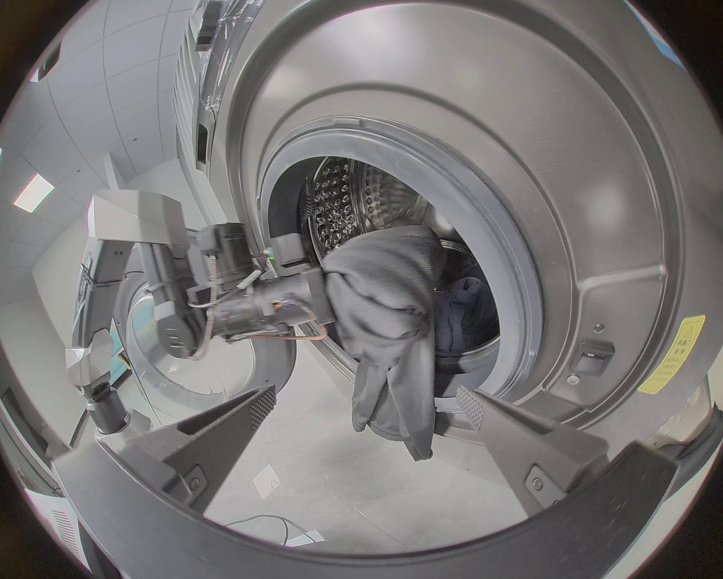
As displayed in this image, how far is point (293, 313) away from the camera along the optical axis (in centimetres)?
18.3

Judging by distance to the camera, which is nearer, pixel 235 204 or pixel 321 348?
pixel 235 204

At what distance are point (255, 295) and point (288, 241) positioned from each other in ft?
0.214

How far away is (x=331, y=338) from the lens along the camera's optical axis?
1.159ft

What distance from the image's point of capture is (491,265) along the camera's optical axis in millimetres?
79

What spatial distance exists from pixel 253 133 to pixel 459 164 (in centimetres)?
18.9

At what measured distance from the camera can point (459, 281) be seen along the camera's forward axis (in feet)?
1.364

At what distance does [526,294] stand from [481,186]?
5.2cm

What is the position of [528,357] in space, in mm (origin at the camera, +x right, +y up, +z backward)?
(95, -40, -87)

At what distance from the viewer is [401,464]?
15.06 inches

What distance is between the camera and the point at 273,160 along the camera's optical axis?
0.454 feet

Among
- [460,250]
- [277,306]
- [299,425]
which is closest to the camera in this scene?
[277,306]

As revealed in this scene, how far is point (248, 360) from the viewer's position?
35.3cm

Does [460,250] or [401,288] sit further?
[460,250]

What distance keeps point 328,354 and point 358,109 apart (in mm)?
389

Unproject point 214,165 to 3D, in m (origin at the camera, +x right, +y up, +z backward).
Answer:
(-0.224, 0.187, -0.222)

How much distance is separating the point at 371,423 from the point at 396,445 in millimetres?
287

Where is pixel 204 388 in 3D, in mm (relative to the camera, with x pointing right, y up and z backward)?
(-384, -243, -361)

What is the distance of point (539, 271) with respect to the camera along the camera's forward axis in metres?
0.067

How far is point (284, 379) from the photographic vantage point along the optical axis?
1.279 feet

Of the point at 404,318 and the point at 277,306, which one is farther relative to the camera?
the point at 277,306

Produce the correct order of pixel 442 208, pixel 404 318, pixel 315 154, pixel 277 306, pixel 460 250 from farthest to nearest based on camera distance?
pixel 460 250 → pixel 277 306 → pixel 404 318 → pixel 315 154 → pixel 442 208

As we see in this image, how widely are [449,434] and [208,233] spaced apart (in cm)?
38.0
